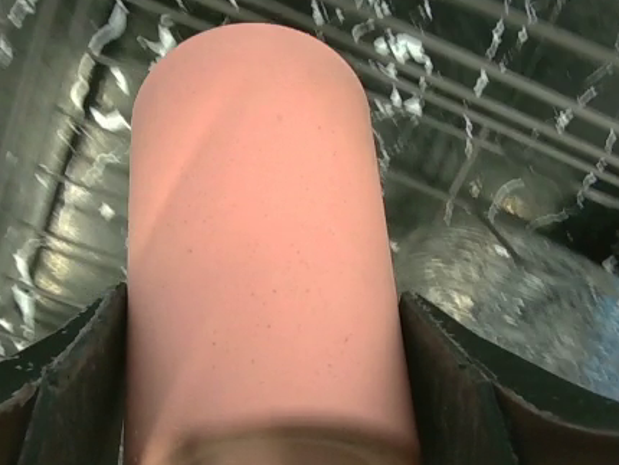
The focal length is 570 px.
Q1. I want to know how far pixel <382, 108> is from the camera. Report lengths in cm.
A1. 28.8

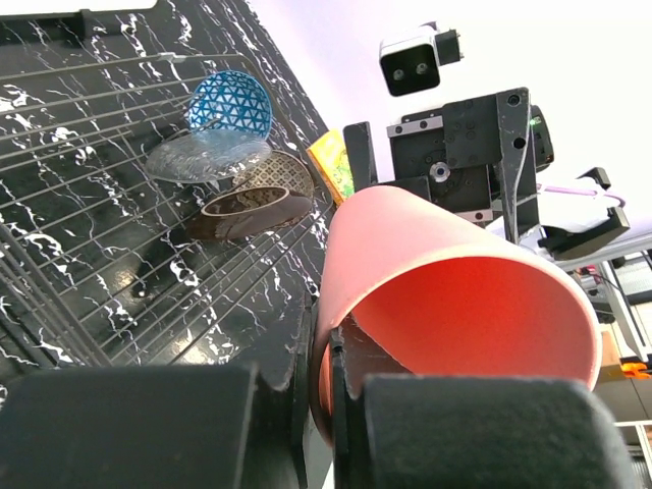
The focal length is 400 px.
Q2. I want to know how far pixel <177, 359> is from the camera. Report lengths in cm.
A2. 45.0

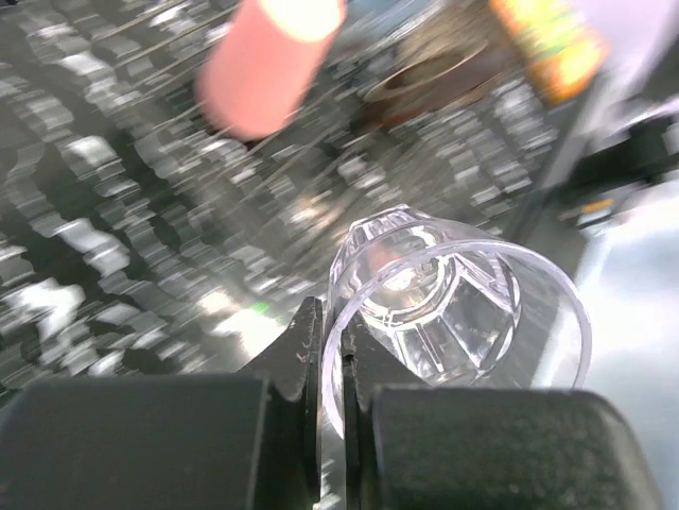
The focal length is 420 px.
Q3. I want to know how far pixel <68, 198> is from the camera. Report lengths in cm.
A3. 33.0

